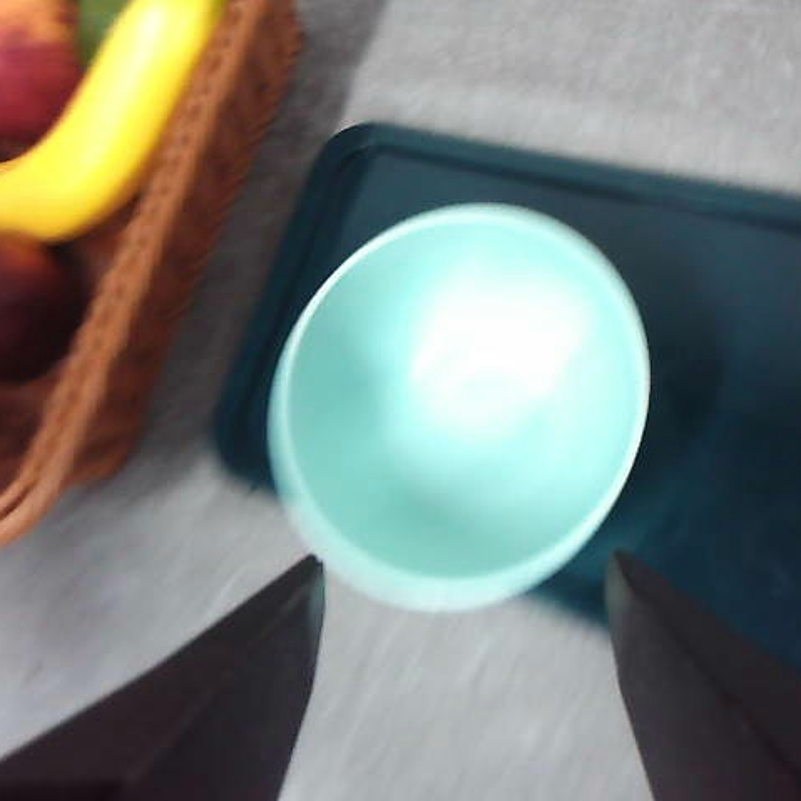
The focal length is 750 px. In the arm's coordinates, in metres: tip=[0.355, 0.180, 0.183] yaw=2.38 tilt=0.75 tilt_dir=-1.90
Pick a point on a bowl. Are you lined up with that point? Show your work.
Bowl: pixel (459, 402)
Spot straight below the gripper: (620, 608)
Error right in the picture ≈ -0.055 m
Error up in the picture ≈ 0.075 m
Picture right, in the arm's axes = (cos(yaw), sin(yaw)) = (cos(2.38), sin(2.38)) = (-0.724, 0.690)
Picture up, in the arm's axes = (-sin(yaw), cos(yaw)) = (-0.690, -0.724)
Move = error right × picture right + error up × picture up = -0.055 × (-0.724, 0.690) + 0.075 × (-0.690, -0.724) = (-0.012, -0.092) m
Goal = tip + move = (0.355, 0.180) + (-0.012, -0.092) = (0.343, 0.088) m
Distance to move = √((-0.012)² + (-0.092)²) = 0.093 m
Lined up (within 0.02 m)? 0.093 ≥ 0.02, so no
